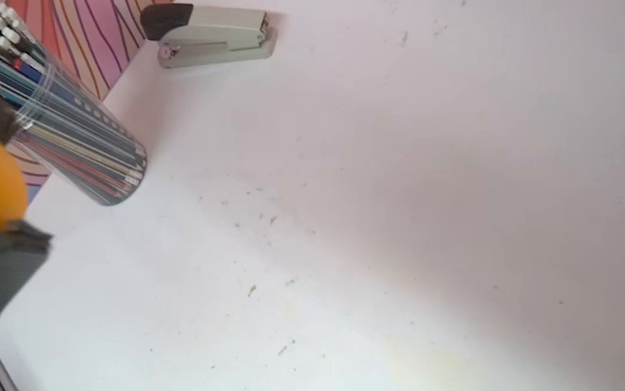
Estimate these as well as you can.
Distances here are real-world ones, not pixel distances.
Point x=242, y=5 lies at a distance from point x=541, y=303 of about 41.4 centimeters.
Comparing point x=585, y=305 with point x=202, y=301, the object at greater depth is point x=202, y=301.
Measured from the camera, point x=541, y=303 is 29.9 centimeters away.
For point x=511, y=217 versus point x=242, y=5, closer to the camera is point x=511, y=217.
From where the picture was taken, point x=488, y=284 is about 31.1 centimeters away.
